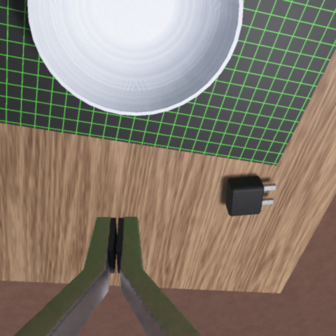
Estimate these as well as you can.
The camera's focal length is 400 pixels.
<question>which one is more distant the point at (x=322, y=138) or the bowl at pixel (x=135, y=49)</question>
<answer>The point at (x=322, y=138), I'd say.</answer>
<question>I'm trying to figure out how much farther back the plug at pixel (x=246, y=195) is than the point at (x=93, y=77). Any idea?</question>
<answer>by 10.8 cm</answer>
<question>Which one's nearer, the point at (x=73, y=202) or the point at (x=260, y=62)?</question>
<answer>The point at (x=260, y=62) sits closer.</answer>
<question>How far is the bowl at pixel (x=135, y=49) to the plug at pixel (x=246, y=195)?</question>
<answer>About 20.5 cm, straight-line.</answer>
<question>If I'm looking through this camera, how far away is the point at (x=104, y=191)?</question>
<answer>46.8 cm or so.</answer>
<question>Camera-to-point at (x=133, y=124) range?</question>
<answer>41.8 cm.</answer>
<question>Checking: how far is the point at (x=257, y=138) from my camera right now?</question>
<answer>It's roughly 44.2 cm from the lens.</answer>
